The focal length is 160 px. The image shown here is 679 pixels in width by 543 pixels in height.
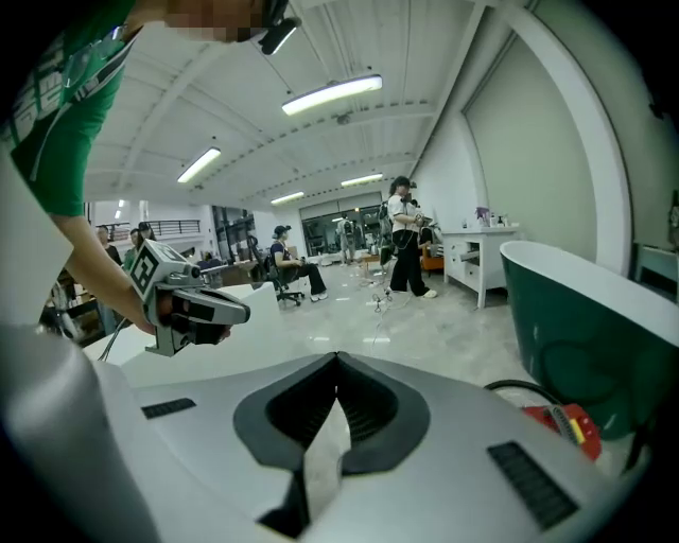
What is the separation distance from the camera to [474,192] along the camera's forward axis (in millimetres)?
1595

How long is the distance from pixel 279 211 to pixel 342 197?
6.032 ft

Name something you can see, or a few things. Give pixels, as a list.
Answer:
- white ceiling (424,41)

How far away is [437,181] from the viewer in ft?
8.630

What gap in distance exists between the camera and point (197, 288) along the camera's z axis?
8.12 inches

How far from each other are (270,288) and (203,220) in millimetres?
5394

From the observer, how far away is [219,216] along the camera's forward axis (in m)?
4.382

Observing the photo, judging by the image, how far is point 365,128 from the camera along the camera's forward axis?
7.587 ft

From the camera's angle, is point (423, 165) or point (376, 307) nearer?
point (376, 307)

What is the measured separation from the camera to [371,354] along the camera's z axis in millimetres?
1041

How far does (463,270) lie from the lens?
1.552 m

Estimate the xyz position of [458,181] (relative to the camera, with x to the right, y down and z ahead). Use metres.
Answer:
(1.839, -1.389, 1.912)

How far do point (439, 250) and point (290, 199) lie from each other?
4009mm

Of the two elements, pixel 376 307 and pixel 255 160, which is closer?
pixel 376 307

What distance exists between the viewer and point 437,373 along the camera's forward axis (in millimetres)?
741

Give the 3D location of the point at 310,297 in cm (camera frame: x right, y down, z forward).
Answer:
(-40.7, 36.2, 234.7)

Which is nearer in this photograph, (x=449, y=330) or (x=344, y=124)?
(x=449, y=330)

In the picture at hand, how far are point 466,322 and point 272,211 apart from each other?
493.9 cm
